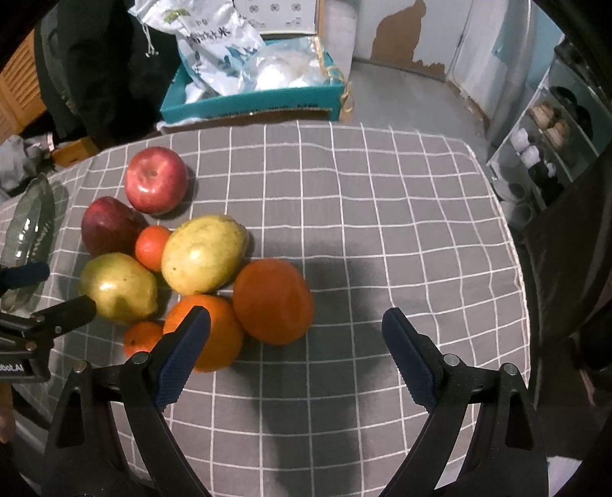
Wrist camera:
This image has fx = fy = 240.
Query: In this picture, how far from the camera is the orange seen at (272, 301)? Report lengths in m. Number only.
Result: 0.152
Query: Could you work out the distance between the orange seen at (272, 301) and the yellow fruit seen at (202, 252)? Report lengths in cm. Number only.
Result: 6.3
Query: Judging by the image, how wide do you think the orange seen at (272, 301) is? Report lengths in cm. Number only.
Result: 5.4
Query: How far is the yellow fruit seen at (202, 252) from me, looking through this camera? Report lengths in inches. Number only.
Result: 6.4
